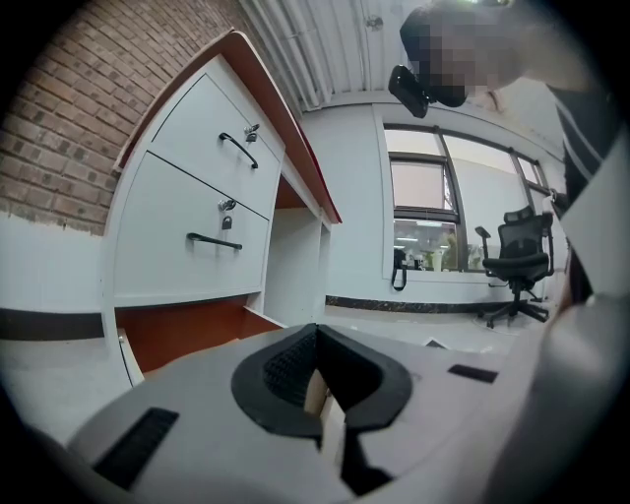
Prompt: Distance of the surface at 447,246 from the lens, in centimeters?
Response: 139.2 centimeters

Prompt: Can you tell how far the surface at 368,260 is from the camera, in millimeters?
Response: 1319 millimeters

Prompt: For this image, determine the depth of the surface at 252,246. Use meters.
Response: 0.330 meters

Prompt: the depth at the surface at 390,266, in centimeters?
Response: 126.0 centimeters

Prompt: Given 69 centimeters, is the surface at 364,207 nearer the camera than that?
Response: no

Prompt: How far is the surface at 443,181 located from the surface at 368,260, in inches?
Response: 63.7 inches

